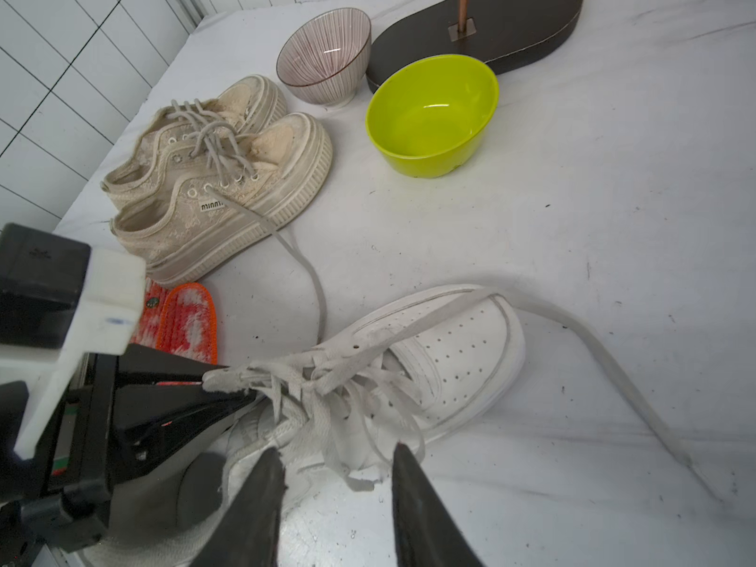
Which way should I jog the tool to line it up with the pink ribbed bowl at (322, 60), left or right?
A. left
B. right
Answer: A. left
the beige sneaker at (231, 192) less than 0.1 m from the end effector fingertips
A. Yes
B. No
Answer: B. No
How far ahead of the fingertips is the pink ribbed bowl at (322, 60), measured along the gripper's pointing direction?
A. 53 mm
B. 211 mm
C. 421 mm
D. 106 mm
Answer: C. 421 mm
